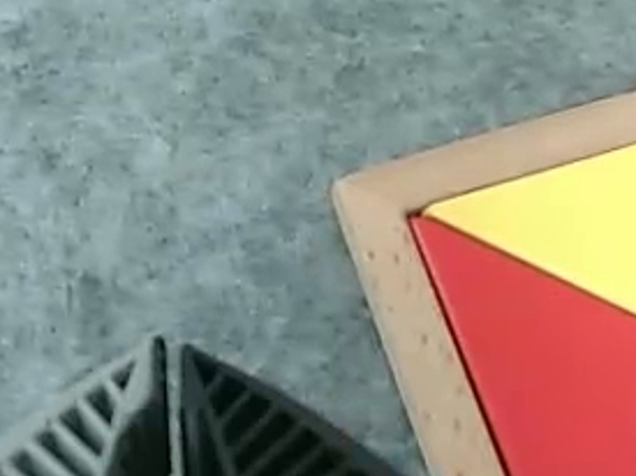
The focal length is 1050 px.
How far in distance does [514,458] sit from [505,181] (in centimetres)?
4.7

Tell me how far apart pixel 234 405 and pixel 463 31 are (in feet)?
0.343

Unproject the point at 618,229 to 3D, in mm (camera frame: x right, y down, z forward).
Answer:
(51, -1, 181)

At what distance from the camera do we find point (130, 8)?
0.190m

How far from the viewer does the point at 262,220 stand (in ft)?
0.594

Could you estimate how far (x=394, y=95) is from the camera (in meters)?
0.190

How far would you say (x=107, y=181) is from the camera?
0.590 feet

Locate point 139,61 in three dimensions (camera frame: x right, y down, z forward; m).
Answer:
(-0.032, -0.032, 0.187)

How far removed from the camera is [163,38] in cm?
18.9

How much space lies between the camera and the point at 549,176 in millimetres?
183

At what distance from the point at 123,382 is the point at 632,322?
93 mm

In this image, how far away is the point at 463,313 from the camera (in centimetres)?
17.3

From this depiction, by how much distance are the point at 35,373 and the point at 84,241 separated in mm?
24

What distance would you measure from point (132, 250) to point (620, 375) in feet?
0.271

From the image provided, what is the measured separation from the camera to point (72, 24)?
0.617 feet

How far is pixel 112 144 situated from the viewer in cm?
18.2

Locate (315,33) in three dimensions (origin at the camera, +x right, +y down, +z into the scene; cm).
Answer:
(0.0, -3.7, 19.2)
